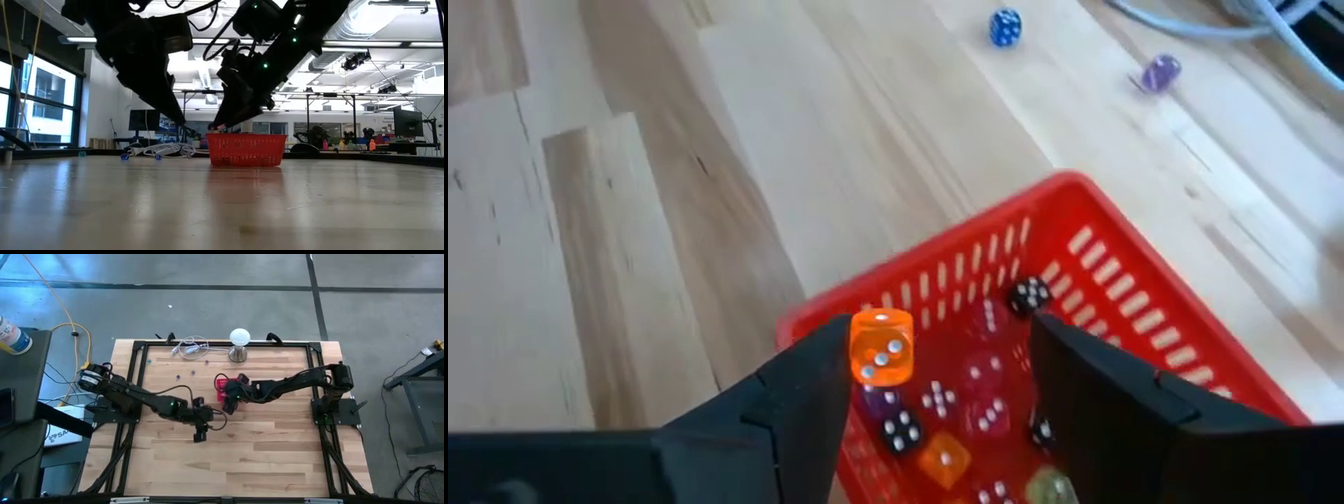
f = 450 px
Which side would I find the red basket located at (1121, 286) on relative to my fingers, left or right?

right

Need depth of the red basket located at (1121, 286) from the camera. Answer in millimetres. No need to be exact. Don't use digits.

one hundred fifty-three millimetres

